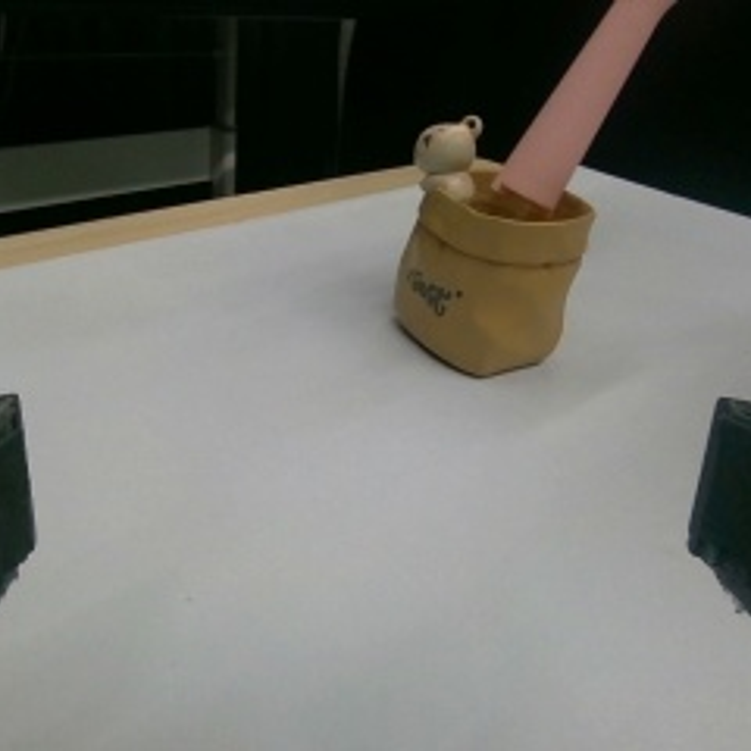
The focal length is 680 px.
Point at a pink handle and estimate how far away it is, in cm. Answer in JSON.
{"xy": [546, 158], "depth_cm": 29.9}
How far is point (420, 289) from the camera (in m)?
0.324
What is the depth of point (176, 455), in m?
0.258
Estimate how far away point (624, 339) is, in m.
0.368
